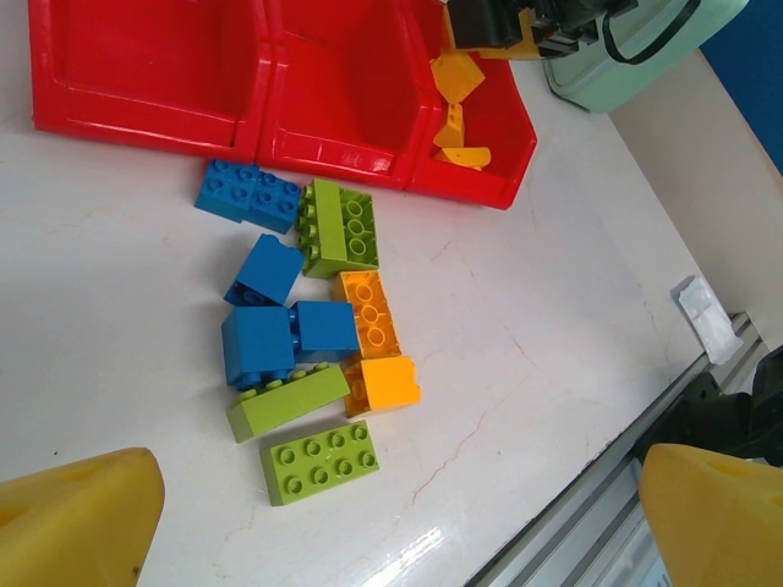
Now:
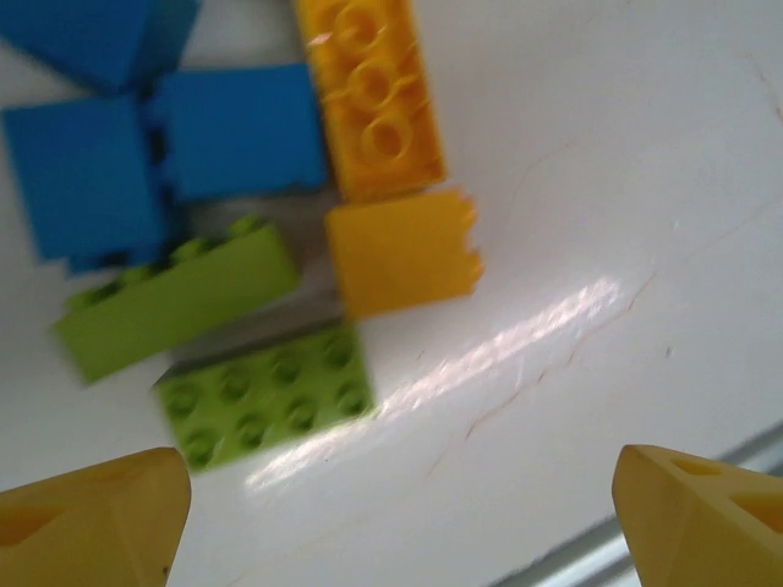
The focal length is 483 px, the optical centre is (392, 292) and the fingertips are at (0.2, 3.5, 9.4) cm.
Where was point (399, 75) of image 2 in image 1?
[379, 312]
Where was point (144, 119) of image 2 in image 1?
[289, 317]
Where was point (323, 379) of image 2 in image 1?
[354, 447]
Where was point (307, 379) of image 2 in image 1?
[347, 446]
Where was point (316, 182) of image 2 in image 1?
[354, 349]
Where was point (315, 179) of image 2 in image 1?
[354, 348]
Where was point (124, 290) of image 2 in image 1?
[273, 389]
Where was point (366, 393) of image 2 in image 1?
[374, 455]
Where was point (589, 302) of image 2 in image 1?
[459, 424]
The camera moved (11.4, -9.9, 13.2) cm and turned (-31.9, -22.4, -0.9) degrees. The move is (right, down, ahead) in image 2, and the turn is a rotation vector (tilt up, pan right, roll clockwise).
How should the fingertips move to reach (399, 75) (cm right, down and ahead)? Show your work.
Same point in image 1: (379, 312)
Lens distortion: small
Corrected for the turn = (379, 312) rotated by (31.9, 22.4, 0.9) degrees = (598, 5)
Parallax in x = 598 - 399 = 199 px
Pixels from centre = 598 - 392 = 206 px
Depth = (focal length * move right - pixels from centre * move ahead) / parallax = (483 * 11.4 - 206 * 13.2) / 199 = (5506.2 - 2719.2) / 199 = 2787 / 199 = 14.0 cm
Right of the camera = (x - centre x) * depth / focal length = (399 - 392) * 14.0 / 483 = 0.2 cm
Down from the camera = (y - centre y) * depth / focal length = (75 - 292) * 14.0 / 483 = -6.3 cm
From the fingertips = (right, down, depth) - fingertips = (0.2, -6.3, 14.0) - (0.2, 3.5, 9.4) = (0.0, -9.8, 4.6) cm
Between the fingers? no
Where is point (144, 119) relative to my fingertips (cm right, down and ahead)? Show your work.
Same point in image 1: (289, 317)
Lens distortion: small
Corrected for the turn = (289, 317) rotated by (31.9, 22.4, 0.9) degrees = (487, 21)
Parallax in x = 487 - 144 = 343 px
Pixels from centre = 487 - 392 = 95 px
Depth = (focal length * move right - pixels from centre * move ahead) / parallax = (483 * 11.4 - 95 * 13.2) / 343 = (5506.2 - 1254) / 343 = 4252.2 / 343 = 12.4 cm
Right of the camera = (x - centre x) * depth / focal length = (144 - 392) * 12.4 / 483 = -6.4 cm
Down from the camera = (y - centre y) * depth / focal length = (119 - 292) * 12.4 / 483 = -4.4 cm
From the fingertips = (right, down, depth) - fingertips = (-6.4, -4.4, 12.4) - (0.2, 3.5, 9.4) = (-6.6, -7.9, 3.0) cm
Between the fingers? no
